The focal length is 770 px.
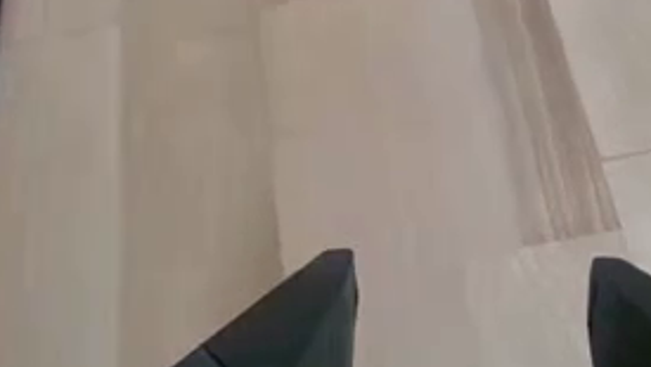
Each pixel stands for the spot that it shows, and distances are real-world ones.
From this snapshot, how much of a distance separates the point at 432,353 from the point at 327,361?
123 millimetres

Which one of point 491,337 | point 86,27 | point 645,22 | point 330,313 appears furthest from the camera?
point 86,27

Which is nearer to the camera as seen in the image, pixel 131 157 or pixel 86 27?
pixel 131 157

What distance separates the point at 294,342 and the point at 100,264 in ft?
0.542

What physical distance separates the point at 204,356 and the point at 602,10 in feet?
0.658

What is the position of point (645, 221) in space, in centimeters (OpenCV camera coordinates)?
(8.8, 1.1, 20.3)

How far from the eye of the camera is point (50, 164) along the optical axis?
0.248 metres

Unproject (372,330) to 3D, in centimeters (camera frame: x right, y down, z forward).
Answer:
(1.3, 3.9, 20.6)

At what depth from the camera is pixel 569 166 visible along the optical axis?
0.703ft

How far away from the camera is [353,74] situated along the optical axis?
24.1cm

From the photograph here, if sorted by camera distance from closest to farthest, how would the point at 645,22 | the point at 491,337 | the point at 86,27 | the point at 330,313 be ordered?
1. the point at 330,313
2. the point at 491,337
3. the point at 645,22
4. the point at 86,27

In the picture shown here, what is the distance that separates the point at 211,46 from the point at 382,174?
0.075 m

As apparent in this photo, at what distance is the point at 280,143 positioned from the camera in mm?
235

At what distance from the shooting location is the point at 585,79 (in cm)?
22.5

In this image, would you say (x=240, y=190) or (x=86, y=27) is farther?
(x=86, y=27)

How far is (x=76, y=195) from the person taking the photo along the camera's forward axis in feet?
0.790

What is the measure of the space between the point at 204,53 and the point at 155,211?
0.056 metres

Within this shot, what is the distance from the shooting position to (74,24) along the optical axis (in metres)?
0.270

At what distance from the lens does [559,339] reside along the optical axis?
19.5 centimetres

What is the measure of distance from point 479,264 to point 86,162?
12.5 centimetres

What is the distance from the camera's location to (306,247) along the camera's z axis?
219 millimetres

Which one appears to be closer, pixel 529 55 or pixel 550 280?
pixel 550 280

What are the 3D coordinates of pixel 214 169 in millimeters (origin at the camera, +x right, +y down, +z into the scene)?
(-33, -4, 236)
